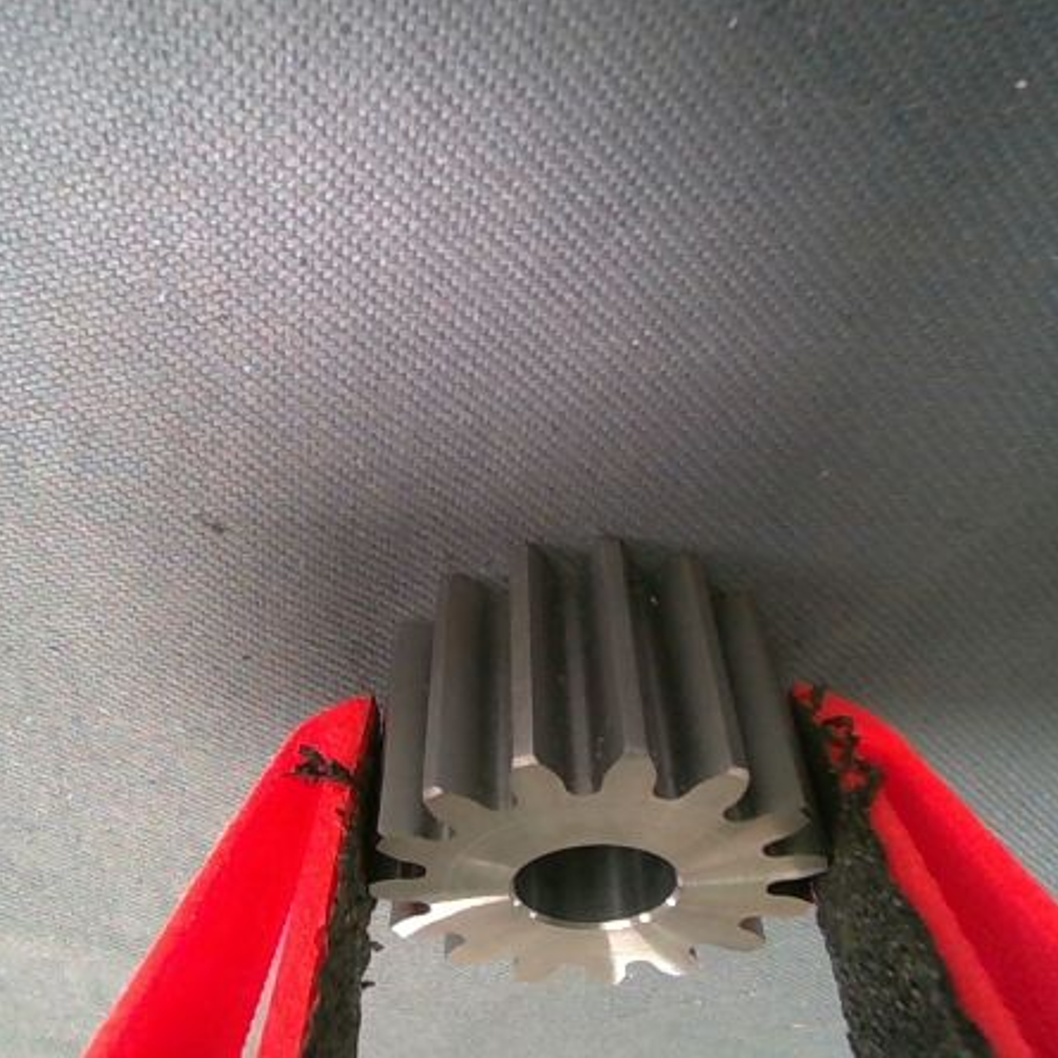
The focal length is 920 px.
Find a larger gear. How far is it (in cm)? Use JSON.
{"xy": [593, 807], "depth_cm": 7.4}
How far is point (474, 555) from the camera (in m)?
0.090
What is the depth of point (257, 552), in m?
0.090
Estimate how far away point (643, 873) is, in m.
0.086
